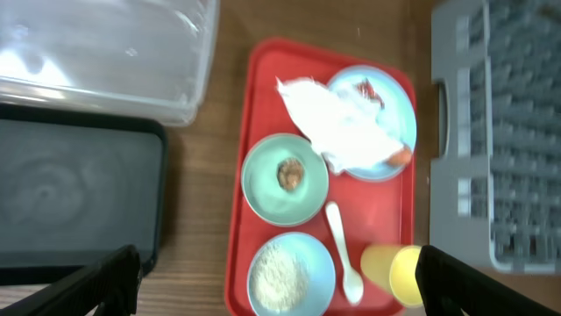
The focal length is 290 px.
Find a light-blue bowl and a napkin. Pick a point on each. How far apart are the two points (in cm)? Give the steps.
Light-blue bowl: at (296, 242), depth ≈ 38.9 cm
Napkin: at (334, 115), depth ≈ 38.4 cm
Offset across the image ≈ 18.0 cm
Depth offset = 38.9 − 38.4 = 0.5 cm
Distance = √(offset across the image² + depth offset²) = √(18.0² + 0.5²) = 18.0 cm
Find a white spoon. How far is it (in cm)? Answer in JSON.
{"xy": [353, 285], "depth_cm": 42.3}
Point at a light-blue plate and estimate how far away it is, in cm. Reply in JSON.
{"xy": [400, 122], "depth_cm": 49.1}
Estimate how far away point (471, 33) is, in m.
0.470
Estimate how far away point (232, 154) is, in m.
0.402
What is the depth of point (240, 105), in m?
0.415
